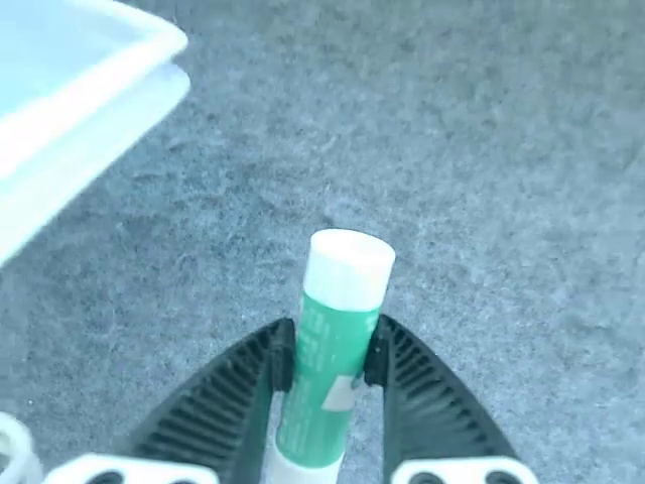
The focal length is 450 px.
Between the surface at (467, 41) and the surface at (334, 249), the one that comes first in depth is the surface at (334, 249).
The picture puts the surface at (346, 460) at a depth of nine inches.
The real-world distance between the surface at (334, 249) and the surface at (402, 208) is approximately five inches.
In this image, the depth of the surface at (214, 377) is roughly four inches.
